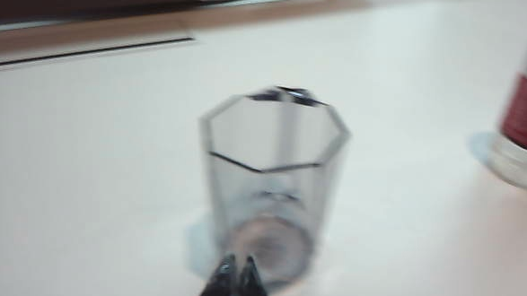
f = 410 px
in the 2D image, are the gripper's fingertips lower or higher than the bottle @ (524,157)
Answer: lower
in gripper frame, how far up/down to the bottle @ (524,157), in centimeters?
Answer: 11.5 centimetres down
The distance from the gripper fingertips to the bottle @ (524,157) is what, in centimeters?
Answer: 31.3 centimetres
